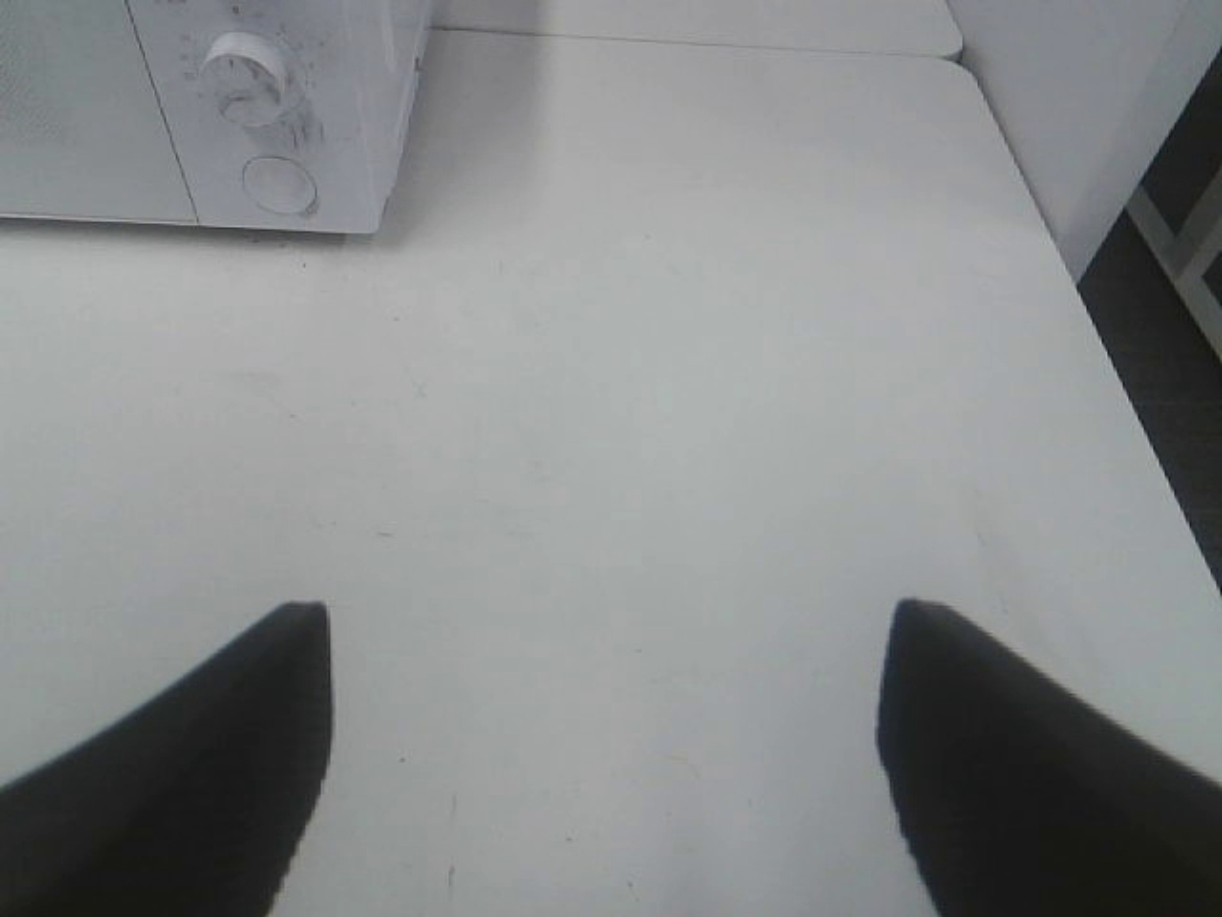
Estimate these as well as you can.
Question: The power knob and the round button at (277, 182): which is further from the camera? Reply in plain English.
Answer: Of the power knob and the round button at (277, 182), the one sitting further away is the round button.

Question: width of the round button at (277, 182)? [metres] Reply in plain English.
Answer: The real width of the round button at (277, 182) is roughly 0.036 m.

